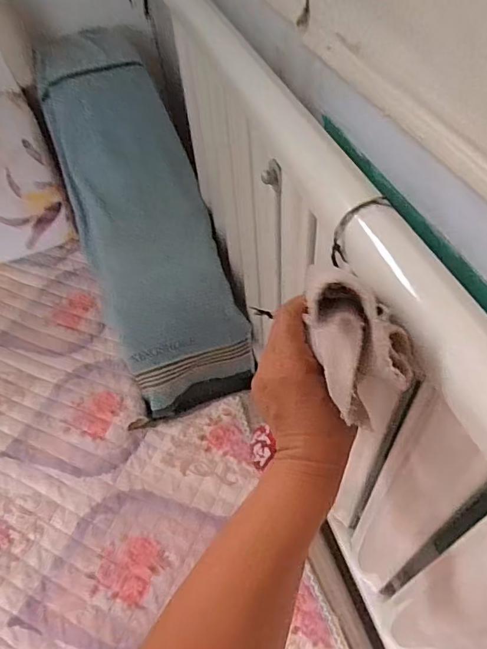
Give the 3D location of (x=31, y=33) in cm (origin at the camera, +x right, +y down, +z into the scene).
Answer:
(-44.3, -60.8, 98.8)

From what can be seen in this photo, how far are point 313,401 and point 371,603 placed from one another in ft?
1.44

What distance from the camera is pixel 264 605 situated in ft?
0.95

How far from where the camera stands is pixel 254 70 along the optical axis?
1.505 ft

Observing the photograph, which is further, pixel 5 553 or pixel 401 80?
pixel 5 553

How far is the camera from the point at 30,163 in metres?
1.00

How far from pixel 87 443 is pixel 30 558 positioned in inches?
7.28

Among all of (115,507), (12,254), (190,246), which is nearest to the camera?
(115,507)

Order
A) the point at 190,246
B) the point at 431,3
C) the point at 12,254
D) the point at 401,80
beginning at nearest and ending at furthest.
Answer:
the point at 431,3
the point at 401,80
the point at 190,246
the point at 12,254

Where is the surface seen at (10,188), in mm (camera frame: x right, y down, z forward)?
(-496, -290, 1008)

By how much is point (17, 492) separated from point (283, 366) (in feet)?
1.99

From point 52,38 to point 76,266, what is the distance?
0.49 m

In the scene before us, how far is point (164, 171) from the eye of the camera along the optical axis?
0.90 metres

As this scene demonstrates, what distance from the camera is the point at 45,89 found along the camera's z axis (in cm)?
98.6

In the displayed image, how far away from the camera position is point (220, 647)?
274 millimetres

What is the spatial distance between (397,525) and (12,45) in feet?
3.57

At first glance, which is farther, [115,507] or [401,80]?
[115,507]

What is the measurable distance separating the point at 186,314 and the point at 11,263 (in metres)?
0.52

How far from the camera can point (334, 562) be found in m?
0.68

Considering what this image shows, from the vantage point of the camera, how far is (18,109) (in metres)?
0.96

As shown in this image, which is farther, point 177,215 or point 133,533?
point 177,215

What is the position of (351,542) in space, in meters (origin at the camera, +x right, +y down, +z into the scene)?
(0.149, 0.301, 0.650)

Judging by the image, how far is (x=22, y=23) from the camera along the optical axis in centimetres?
97.1
